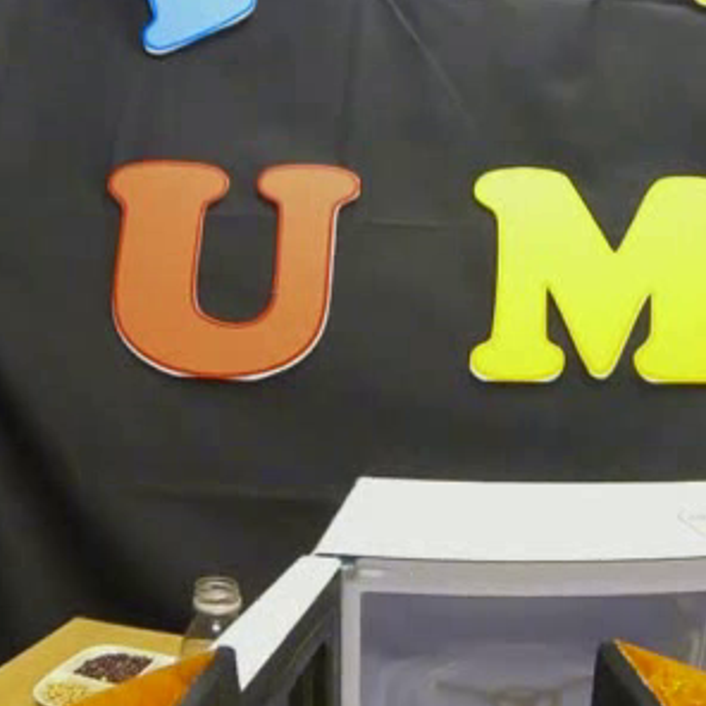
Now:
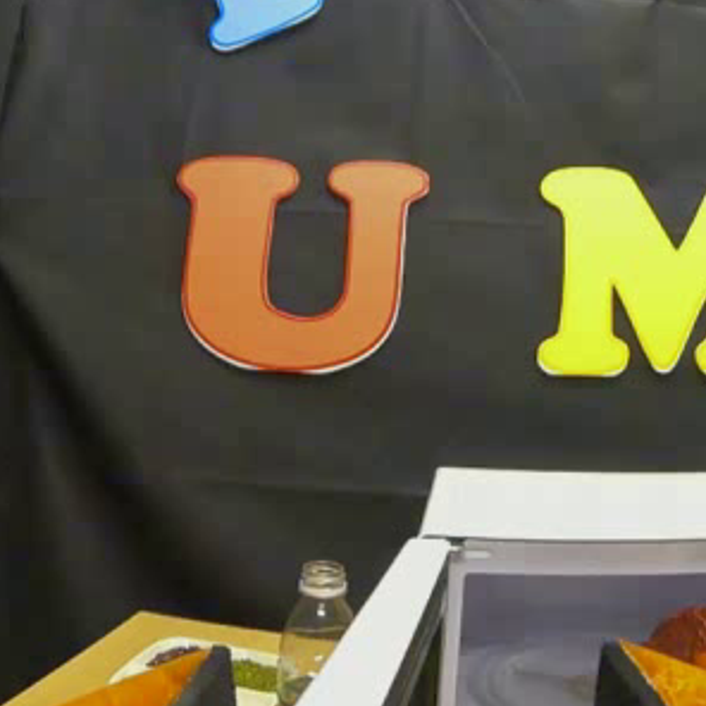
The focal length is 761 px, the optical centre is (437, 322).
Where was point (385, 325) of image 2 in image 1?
[314, 331]
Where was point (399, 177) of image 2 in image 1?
[330, 180]
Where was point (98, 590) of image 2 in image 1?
[35, 597]
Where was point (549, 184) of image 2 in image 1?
[483, 186]
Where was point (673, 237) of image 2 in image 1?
[611, 238]
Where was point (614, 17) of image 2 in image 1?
[553, 15]
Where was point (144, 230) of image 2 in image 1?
[76, 236]
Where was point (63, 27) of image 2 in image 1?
[0, 32]
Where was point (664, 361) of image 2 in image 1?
[601, 366]
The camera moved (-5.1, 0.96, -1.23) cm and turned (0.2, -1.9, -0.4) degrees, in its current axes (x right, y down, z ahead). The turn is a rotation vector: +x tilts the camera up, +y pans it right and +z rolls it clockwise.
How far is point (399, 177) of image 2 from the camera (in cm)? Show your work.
Same point in image 1: (330, 180)
Lens distortion: too large to triangulate
Estimated depth ≈ 89.4 cm
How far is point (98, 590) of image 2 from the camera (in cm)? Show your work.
Same point in image 1: (35, 597)
Lens distortion: too large to triangulate
Estimated depth ≈ 80.4 cm
